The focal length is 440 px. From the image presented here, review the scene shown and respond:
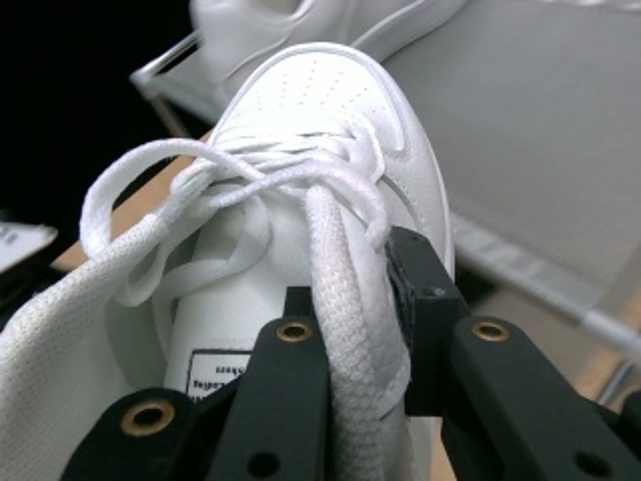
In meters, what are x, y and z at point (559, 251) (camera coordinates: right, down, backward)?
(0.116, 0.005, -0.207)

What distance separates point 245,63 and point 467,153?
0.14m

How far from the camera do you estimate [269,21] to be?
245 millimetres

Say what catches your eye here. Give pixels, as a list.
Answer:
- white sneaker (309,181)

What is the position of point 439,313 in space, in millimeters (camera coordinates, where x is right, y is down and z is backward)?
(21, 13, -77)

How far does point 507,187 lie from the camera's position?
237mm

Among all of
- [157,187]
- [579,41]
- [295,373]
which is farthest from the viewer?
[157,187]

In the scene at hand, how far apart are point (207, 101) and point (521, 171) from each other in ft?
0.88

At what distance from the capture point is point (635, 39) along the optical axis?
0.27 m

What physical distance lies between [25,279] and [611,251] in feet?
1.37

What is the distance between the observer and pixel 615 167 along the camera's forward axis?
22.4 centimetres

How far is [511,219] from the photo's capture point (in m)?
0.23

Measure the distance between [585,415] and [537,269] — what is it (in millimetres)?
168

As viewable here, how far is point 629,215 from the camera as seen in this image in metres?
0.21

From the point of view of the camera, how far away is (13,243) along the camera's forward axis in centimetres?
33.5

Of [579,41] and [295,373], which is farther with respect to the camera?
[579,41]

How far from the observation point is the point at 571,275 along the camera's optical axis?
199 mm

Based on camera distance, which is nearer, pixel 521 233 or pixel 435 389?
pixel 435 389
